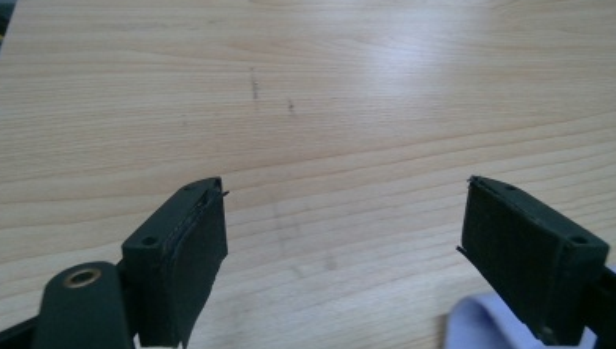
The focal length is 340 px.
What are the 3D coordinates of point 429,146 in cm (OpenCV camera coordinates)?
(7.5, -1.7, 21.0)

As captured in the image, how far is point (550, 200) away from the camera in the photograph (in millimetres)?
198

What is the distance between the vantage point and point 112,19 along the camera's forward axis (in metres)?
0.242

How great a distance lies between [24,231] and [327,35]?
223 millimetres

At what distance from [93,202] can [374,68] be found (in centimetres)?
19.5

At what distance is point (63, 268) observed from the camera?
5.73 inches

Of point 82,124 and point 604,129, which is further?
point 604,129

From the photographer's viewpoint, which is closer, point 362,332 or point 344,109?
point 362,332

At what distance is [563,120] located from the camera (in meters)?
0.240

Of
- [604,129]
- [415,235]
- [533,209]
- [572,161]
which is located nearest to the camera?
[533,209]

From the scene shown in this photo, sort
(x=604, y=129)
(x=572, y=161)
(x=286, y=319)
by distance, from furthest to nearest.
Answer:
(x=604, y=129)
(x=572, y=161)
(x=286, y=319)

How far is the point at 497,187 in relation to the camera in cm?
9.0

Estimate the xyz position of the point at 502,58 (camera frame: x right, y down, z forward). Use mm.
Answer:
(157, -93, 273)

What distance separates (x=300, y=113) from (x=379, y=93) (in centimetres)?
5.9

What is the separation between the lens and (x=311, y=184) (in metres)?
0.185

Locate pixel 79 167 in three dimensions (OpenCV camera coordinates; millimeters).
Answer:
(-117, -4, 174)

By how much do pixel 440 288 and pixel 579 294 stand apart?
96 mm

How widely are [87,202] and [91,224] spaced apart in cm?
1.3

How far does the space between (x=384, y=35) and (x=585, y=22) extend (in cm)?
21.3

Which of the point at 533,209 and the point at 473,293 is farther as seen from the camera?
the point at 473,293

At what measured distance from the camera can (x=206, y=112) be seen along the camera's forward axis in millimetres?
204

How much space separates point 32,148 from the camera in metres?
0.177

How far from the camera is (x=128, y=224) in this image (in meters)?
0.160
